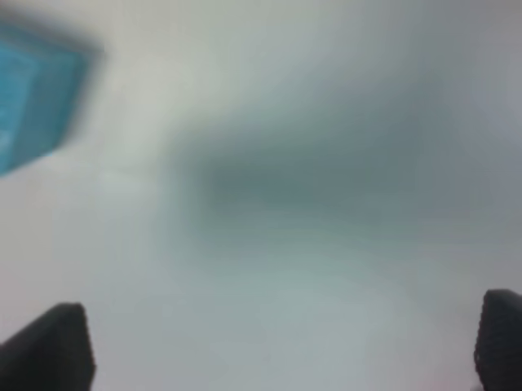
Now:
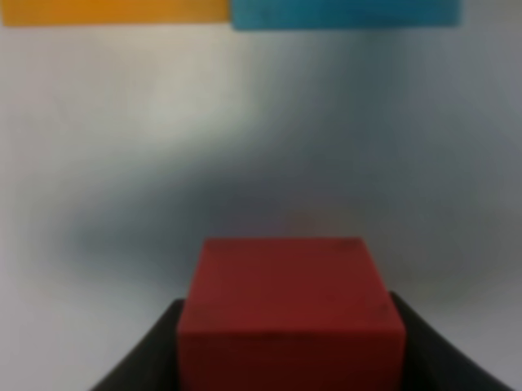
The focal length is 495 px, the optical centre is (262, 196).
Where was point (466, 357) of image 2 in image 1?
on the gripper
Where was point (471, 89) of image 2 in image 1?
[64, 195]
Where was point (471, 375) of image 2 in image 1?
on the gripper
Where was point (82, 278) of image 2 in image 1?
out of view
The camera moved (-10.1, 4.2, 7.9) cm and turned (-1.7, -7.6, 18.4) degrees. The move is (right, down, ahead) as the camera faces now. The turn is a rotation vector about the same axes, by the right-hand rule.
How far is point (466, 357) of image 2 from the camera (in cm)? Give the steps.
In image 1: it moves with the camera, so can't triangulate
Estimated depth ≈ 10.0 cm
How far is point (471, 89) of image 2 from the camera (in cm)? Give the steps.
In image 1: (64, 195)
Lens distortion: small
Corrected for the turn = (64, 195) rotated by (1.7, 7.6, -18.4) degrees = (143, 231)
Shift in x = 143 − 471 = -328 px
Pixels from centre = 143 − 262 = -119 px
Depth = (focal length × move right − pixels from centre × move ahead) / shift = (495 × (-10.1) − (-119) × 7.9) / (-328) = (-4999.5 − (-940.1)) / (-328) = -4059.4 / (-328) = 12.4 cm
